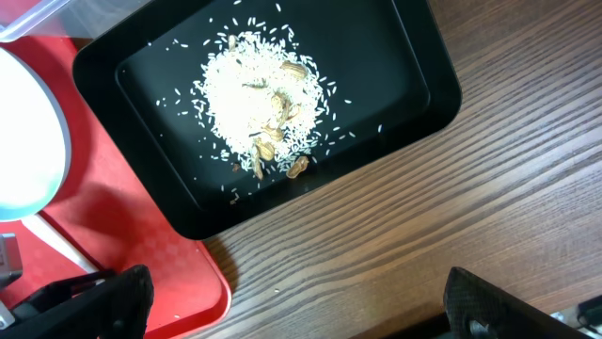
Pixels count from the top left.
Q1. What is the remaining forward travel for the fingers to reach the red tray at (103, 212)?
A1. About 0.203m

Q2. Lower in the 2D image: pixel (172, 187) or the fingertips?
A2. The fingertips

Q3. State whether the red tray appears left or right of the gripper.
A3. Left

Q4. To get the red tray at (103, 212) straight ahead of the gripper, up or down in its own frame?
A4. Down

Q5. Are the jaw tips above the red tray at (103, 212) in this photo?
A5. No

